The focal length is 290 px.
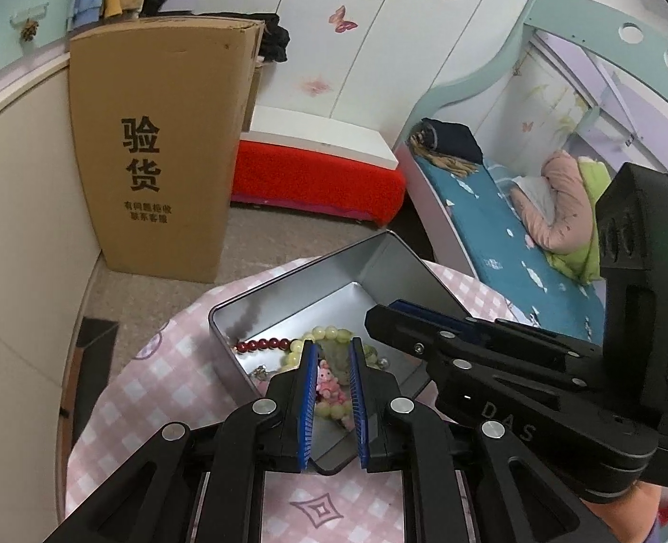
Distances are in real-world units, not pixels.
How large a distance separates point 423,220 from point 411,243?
35.0 cm

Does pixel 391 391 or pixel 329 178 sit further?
pixel 329 178

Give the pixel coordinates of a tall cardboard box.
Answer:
[159, 155]

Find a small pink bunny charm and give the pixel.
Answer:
(326,385)

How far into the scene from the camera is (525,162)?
5.221 ft

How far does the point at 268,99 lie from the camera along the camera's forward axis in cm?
118.0

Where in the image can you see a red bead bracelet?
(263, 345)

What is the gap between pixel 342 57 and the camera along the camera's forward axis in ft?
3.476

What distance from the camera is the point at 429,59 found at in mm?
1079

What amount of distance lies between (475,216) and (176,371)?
120.5 centimetres

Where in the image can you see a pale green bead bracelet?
(330, 333)

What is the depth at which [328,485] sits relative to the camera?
0.151 metres

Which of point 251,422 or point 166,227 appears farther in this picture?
point 166,227

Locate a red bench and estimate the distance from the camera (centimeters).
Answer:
(315, 179), 116.8 centimeters

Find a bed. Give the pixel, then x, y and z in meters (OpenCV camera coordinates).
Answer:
[500,231], at (0.722, -0.179, 1.116)

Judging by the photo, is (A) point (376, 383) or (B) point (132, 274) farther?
(B) point (132, 274)

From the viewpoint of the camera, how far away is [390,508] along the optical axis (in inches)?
5.90

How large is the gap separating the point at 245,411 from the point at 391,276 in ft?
0.580

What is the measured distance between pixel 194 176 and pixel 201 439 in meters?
0.747

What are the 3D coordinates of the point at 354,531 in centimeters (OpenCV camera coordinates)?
(1.5, 16.8, 13.4)

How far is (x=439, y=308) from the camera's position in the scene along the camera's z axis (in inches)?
8.07

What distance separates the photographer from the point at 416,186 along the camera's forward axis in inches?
49.56

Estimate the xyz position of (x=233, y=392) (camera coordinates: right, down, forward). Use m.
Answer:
(-0.059, 0.071, 0.155)
